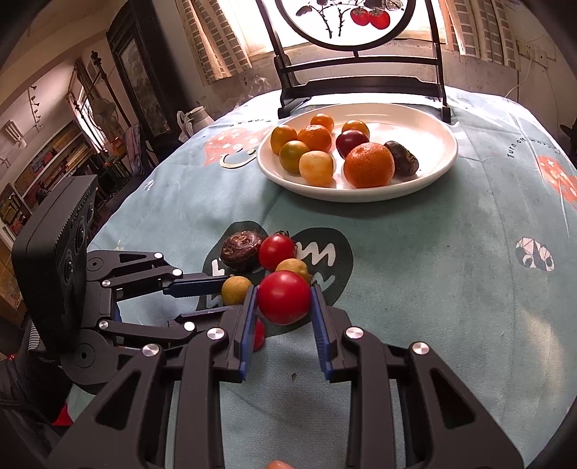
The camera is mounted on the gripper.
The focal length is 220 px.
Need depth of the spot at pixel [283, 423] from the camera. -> roughly 10.4 cm
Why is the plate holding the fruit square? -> It isn't square; it's rounded.
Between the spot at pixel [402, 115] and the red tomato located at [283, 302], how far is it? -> roughly 33.2 cm
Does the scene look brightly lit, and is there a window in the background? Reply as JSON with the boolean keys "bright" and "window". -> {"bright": true, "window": true}
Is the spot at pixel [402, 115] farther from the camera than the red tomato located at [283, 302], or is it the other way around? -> the spot at pixel [402, 115]
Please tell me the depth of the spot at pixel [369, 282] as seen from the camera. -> roughly 15.2 cm
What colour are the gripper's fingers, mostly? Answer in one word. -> Black
